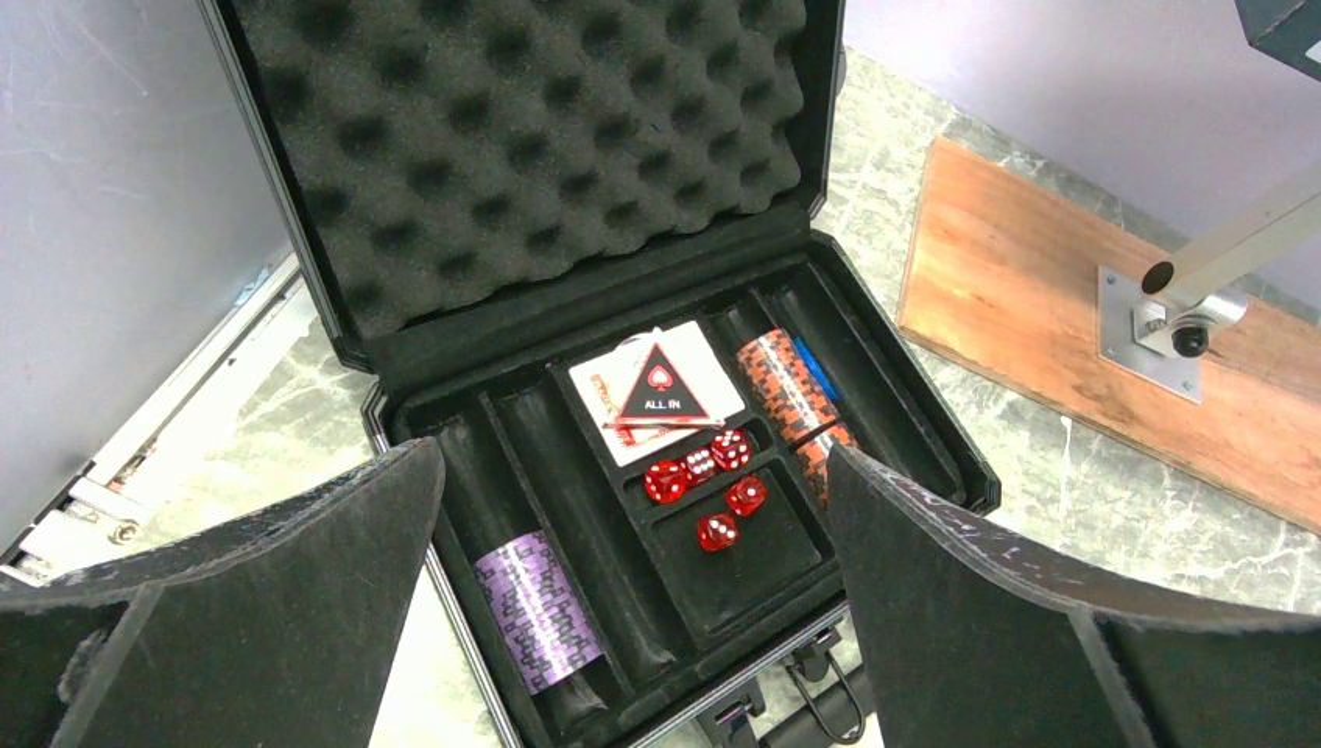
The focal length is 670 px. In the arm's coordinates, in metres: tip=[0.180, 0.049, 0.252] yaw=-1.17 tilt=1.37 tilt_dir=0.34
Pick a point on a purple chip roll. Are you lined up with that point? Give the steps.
Purple chip roll: pixel (538, 614)
Spot straight below the gripper: (527, 597)
Offset right in the picture ≈ 0.005 m
Offset up in the picture ≈ -0.008 m
Picture right, in the arm's axes = (cos(yaw), sin(yaw)) = (cos(-1.17), sin(-1.17)) = (0.390, -0.921)
Picture up, in the arm's axes = (-sin(yaw), cos(yaw)) = (0.921, 0.390)
Move = offset right · picture right + offset up · picture up = 0.005 · (0.390, -0.921) + (-0.008) · (0.921, 0.390) = (-0.005, -0.008) m
New position = tip + move = (0.180, 0.049) + (-0.005, -0.008) = (0.175, 0.041) m
Length of the move = √((-0.005)² + (-0.008)²) = 0.009 m
Lined up (within 0.02 m)? 0.009 < 0.02, so yes
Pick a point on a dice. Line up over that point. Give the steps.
Dice: pixel (731, 448)
Spot straight below the gripper: (527, 597)
Offset right in the picture ≈ 0.114 m
Offset up in the picture ≈ 0.094 m
Picture right, in the arm's axes = (cos(yaw), sin(yaw)) = (cos(-1.17), sin(-1.17)) = (0.390, -0.921)
Picture up, in the arm's axes = (-sin(yaw), cos(yaw)) = (0.921, 0.390)
Move = offset right · picture right + offset up · picture up = 0.114 · (0.390, -0.921) + 0.094 · (0.921, 0.390) = (0.131, -0.068) m
New position = tip + move = (0.180, 0.049) + (0.131, -0.068) = (0.311, -0.019) m
Length of the move = √(0.131² + (-0.068)²) = 0.148 m
Already lined up (within 0.02 m)? 0.148 ≥ 0.02, so no
